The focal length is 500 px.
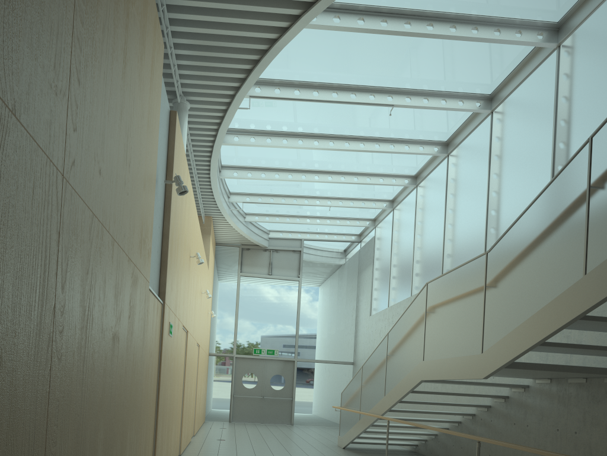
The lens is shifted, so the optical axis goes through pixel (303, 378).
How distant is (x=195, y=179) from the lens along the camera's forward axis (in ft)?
32.7

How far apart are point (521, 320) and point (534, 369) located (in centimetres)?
73

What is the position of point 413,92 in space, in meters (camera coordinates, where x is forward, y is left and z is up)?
(8.05, -1.76, 4.58)

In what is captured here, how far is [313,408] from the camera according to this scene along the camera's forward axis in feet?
53.9

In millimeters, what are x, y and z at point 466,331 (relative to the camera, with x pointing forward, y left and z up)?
(5281, -1712, 502)

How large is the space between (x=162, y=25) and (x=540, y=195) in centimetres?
462

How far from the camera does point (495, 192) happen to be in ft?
26.3

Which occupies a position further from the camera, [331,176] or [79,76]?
[331,176]

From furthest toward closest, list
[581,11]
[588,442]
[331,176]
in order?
[331,176] → [581,11] → [588,442]

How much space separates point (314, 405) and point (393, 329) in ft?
29.3

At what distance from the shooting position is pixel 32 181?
1804mm

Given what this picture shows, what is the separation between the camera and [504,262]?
4610mm

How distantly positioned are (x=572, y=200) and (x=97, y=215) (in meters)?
3.28

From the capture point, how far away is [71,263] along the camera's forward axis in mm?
2274

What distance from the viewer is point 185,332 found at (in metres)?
8.07

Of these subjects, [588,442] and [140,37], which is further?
[588,442]

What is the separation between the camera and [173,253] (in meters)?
5.79

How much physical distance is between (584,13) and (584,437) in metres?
5.08

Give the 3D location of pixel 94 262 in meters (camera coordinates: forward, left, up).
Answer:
(2.64, 1.09, 0.61)

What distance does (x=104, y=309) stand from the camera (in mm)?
2884

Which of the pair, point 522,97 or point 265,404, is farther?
point 265,404

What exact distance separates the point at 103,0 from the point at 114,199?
951 mm

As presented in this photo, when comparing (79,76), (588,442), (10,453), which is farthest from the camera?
(588,442)
